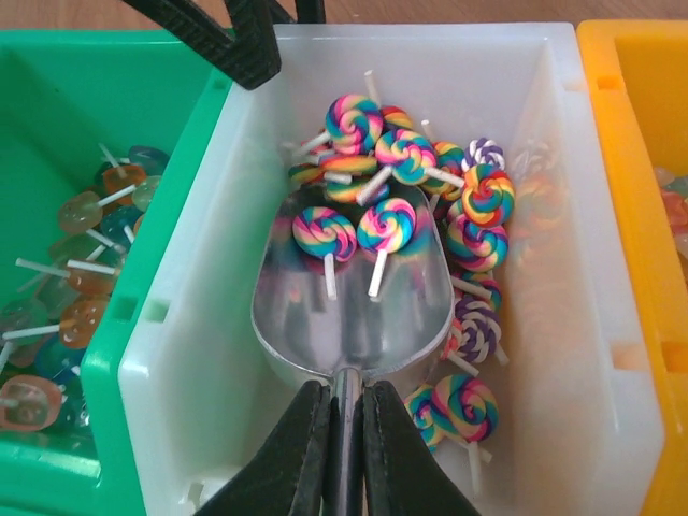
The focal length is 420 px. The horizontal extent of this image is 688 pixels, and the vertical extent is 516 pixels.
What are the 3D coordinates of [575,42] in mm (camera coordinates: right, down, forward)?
(81, -75, 145)

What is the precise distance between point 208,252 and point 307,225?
0.049 meters

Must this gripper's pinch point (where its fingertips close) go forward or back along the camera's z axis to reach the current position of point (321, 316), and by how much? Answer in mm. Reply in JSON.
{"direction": "forward", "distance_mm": 40}

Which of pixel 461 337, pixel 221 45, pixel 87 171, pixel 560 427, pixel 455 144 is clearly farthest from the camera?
pixel 87 171

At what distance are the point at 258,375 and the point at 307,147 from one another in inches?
3.70

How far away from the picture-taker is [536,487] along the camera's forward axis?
0.410ft

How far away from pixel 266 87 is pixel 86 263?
0.113m

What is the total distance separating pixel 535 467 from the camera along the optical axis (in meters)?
0.127

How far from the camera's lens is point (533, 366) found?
136 millimetres

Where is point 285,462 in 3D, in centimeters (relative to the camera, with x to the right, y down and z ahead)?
(-0.9, 3.0, 6.1)

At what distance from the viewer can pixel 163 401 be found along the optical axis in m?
0.103

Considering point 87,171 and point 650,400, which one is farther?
point 87,171

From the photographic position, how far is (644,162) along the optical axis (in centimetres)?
11.6

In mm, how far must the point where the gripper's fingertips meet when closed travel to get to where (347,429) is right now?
16

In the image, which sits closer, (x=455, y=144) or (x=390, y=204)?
(x=390, y=204)

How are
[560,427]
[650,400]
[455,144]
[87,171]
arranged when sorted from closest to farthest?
[650,400] → [560,427] → [455,144] → [87,171]

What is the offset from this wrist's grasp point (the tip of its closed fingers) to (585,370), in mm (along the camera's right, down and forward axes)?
(56, -7, 3)

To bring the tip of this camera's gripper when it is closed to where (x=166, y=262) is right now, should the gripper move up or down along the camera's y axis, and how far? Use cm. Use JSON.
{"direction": "up", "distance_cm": 3.2}

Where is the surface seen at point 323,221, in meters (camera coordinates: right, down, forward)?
(-0.008, -0.014, 0.164)

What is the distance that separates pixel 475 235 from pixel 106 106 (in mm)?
182

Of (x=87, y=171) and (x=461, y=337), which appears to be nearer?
(x=461, y=337)

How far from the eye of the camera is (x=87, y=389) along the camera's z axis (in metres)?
0.102

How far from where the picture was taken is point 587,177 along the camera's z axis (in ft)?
0.385

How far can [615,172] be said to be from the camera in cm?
11.6

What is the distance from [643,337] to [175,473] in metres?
0.118

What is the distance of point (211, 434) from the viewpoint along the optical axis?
123 millimetres

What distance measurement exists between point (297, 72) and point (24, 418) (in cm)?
17.5
